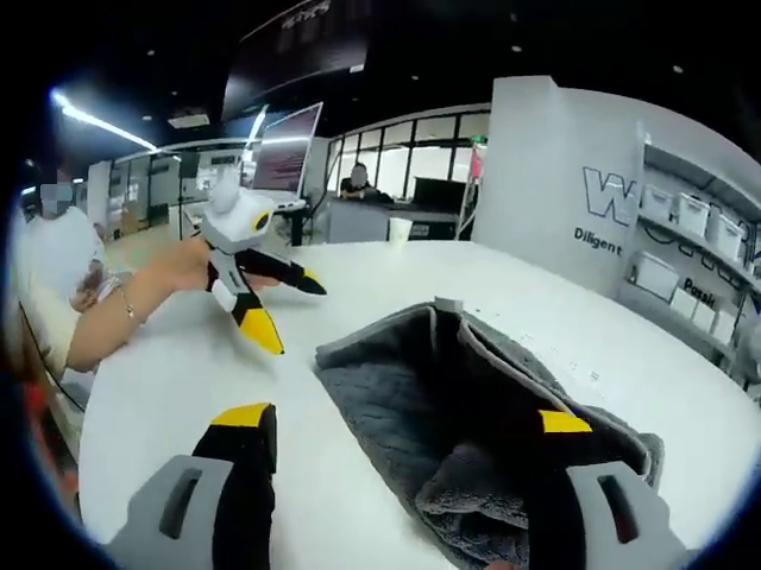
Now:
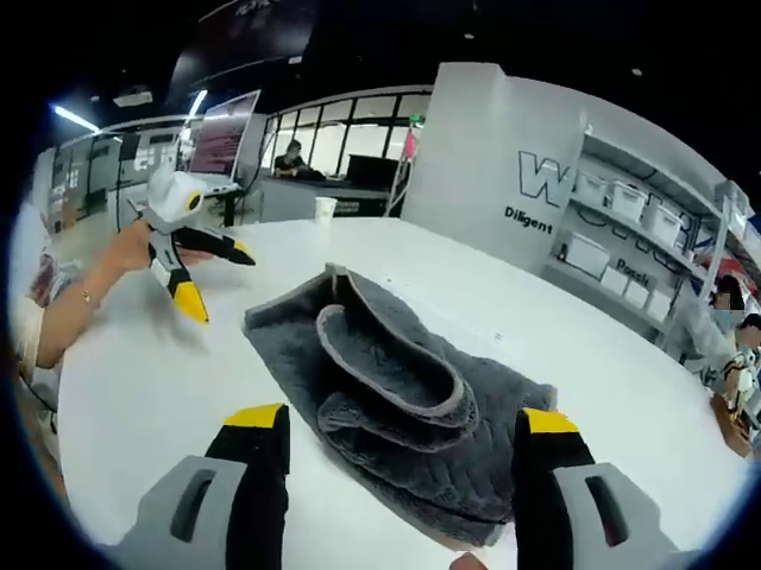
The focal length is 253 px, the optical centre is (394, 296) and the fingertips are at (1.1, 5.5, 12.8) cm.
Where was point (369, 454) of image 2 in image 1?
[474, 538]
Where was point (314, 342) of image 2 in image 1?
[403, 389]
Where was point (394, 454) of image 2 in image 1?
[505, 535]
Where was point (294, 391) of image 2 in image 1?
[379, 453]
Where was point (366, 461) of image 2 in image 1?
[469, 545]
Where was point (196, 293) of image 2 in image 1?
[269, 321]
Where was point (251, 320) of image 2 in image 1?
[324, 359]
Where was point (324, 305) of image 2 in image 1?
[416, 347]
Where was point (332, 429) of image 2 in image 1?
[437, 512]
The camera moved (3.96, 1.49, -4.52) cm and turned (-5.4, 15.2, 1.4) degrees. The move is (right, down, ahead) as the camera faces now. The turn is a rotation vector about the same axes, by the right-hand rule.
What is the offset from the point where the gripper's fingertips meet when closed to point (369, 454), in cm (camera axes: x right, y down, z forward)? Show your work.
Match in image 1: (474, 538)
Lens distortion: too large to triangulate
Depth by eye ≈ 15.0 cm
Right of the camera ≈ -1.7 cm
Down from the camera ≈ 11.0 cm
From the fingertips = (right, down, depth) − fingertips = (-1.7, 11.0, 15.0) − (1.1, 5.5, 12.8) = (-2.8, 5.5, 2.2) cm
Between the fingers? no
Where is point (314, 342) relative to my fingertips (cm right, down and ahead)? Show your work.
Match in image 1: (403, 389)
Lens distortion: too large to triangulate
Depth by eye ≈ 26.5 cm
Right of the camera ≈ -8.7 cm
Down from the camera ≈ 5.1 cm
From the fingertips = (right, down, depth) − fingertips = (-8.7, 5.1, 26.5) − (1.1, 5.5, 12.8) = (-9.8, -0.4, 13.7) cm
Between the fingers? no
